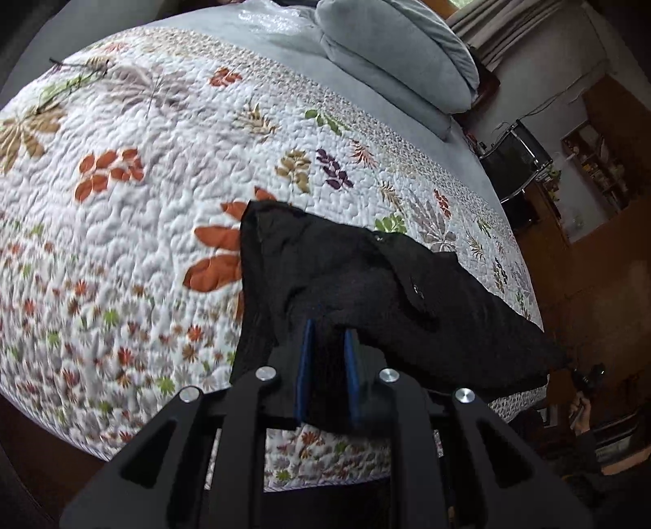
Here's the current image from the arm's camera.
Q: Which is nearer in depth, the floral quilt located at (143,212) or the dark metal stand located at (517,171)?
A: the floral quilt
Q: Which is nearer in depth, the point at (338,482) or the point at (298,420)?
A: the point at (298,420)
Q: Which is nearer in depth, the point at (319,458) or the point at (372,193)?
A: the point at (319,458)
